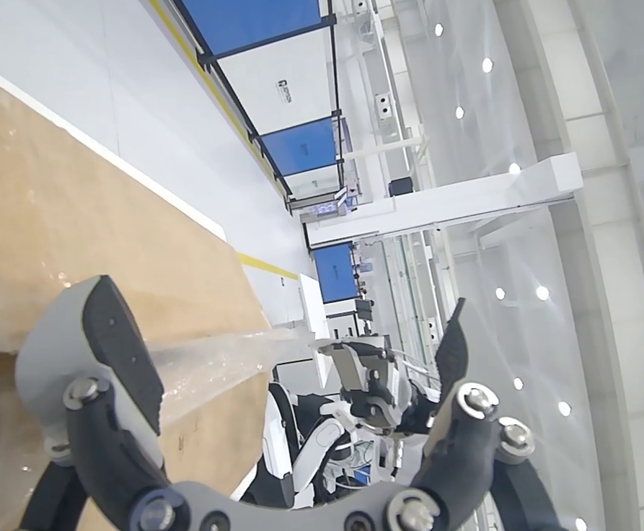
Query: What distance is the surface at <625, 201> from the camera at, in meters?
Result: Approx. 4.6 metres
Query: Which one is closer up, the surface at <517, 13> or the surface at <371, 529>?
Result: The surface at <371, 529>
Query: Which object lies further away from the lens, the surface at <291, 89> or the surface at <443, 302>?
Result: The surface at <443, 302>
